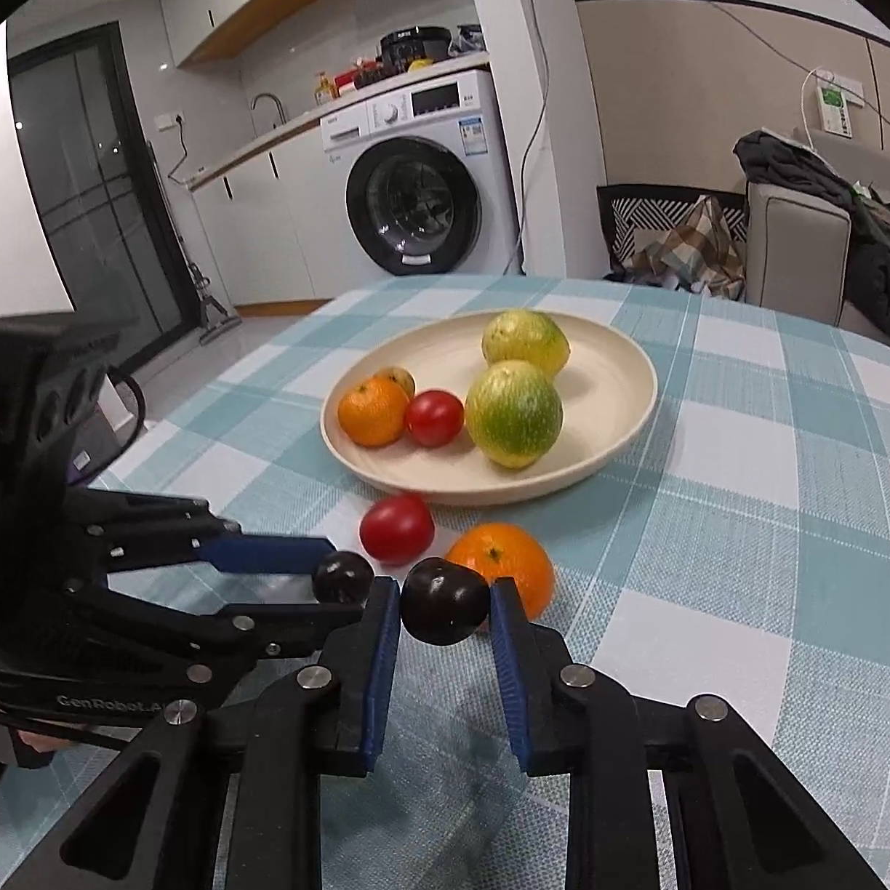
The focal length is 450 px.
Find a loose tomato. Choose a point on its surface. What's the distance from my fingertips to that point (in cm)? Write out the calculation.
Where the fingertips would meet: at (446, 609), depth ≈ 12.9 cm
Loose tomato: at (398, 528), depth ≈ 18.1 cm
Forward = object depth − fingertip depth = 18.1 − 12.9 = 5.2 cm
Right of the fingertips ≈ -1.9 cm
Down from the fingertips ≈ -1.9 cm
Distance = √(forward² + right² + down²) = √(5.2² + (-1.9)² + (-1.9)²) = 5.9 cm
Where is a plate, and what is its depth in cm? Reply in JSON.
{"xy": [611, 448], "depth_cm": 18.3}
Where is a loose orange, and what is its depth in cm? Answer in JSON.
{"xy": [505, 564], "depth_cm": 14.8}
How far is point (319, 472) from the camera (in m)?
0.26
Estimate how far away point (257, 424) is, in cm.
32.3
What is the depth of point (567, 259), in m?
1.09
